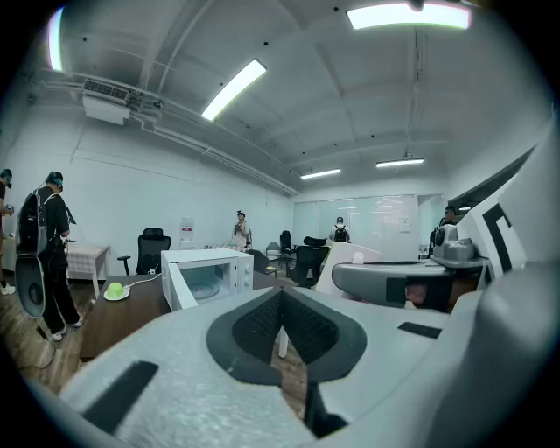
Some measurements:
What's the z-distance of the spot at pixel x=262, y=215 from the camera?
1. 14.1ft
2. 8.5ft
1
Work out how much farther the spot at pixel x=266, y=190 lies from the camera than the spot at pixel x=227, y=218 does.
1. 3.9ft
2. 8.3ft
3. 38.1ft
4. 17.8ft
1
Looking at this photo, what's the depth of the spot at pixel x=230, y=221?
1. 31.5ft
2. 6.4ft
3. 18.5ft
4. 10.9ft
4
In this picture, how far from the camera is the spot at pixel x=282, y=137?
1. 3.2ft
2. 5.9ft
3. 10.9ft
3
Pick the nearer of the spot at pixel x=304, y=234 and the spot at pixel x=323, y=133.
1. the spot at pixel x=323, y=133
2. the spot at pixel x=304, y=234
1
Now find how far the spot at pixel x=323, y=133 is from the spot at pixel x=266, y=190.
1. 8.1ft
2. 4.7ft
1
